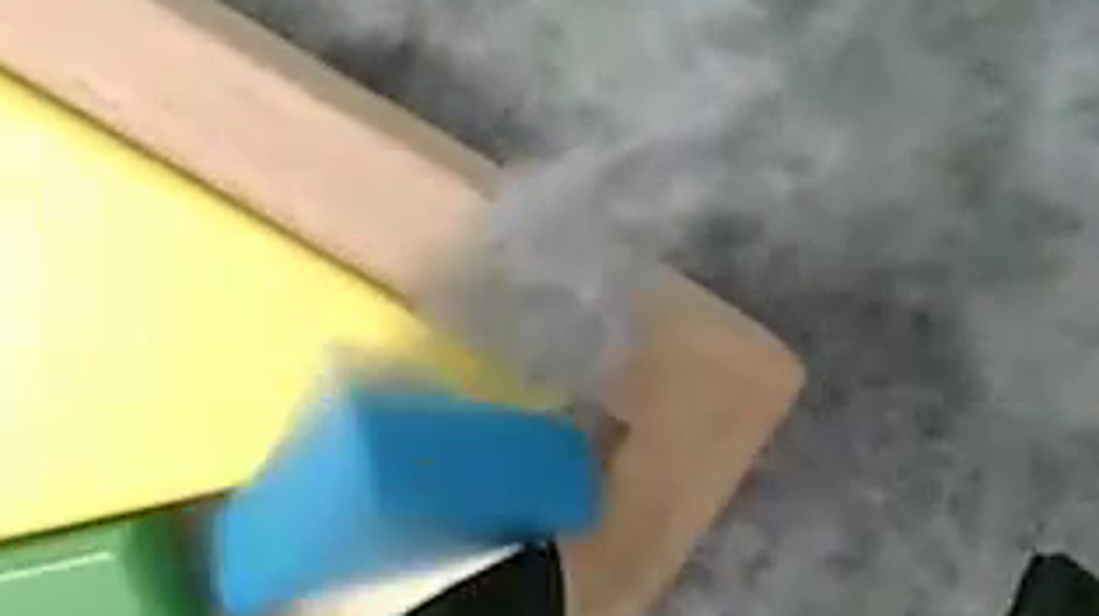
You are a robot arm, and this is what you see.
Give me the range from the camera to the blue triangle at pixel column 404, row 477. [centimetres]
around 10.7 cm
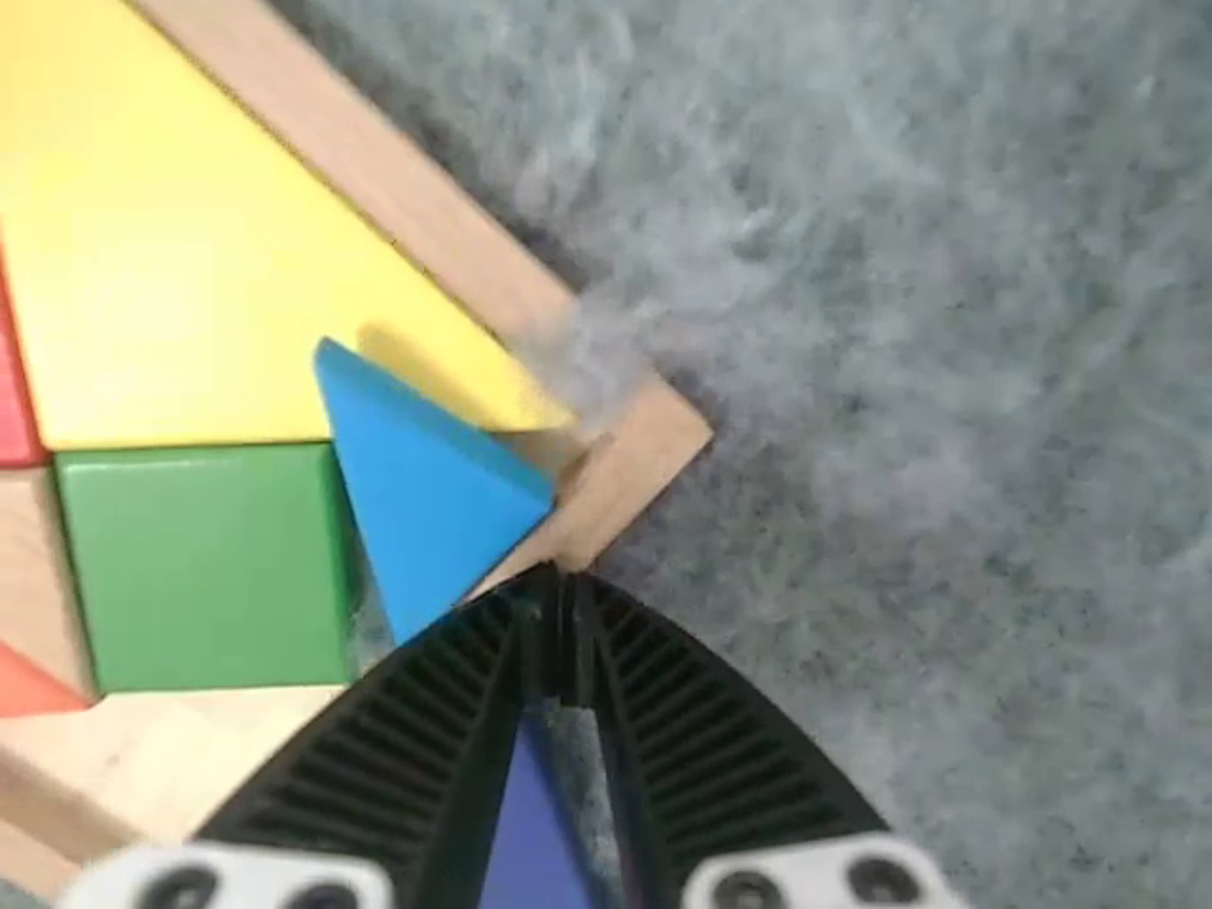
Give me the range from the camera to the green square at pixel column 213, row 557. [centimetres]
around 11.5 cm
